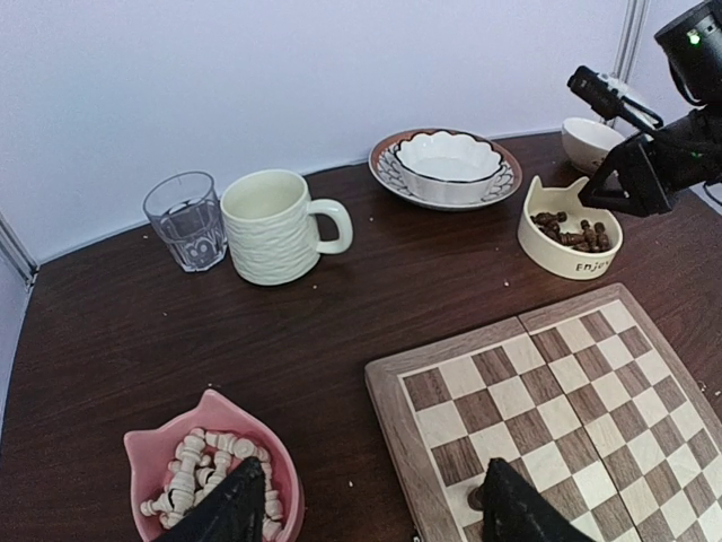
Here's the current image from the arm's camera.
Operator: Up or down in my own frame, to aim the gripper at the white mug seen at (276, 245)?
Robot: Down
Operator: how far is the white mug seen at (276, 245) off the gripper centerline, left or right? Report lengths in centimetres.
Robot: Left by 9.3 centimetres
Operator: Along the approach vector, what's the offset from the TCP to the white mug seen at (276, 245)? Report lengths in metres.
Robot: 0.272 metres
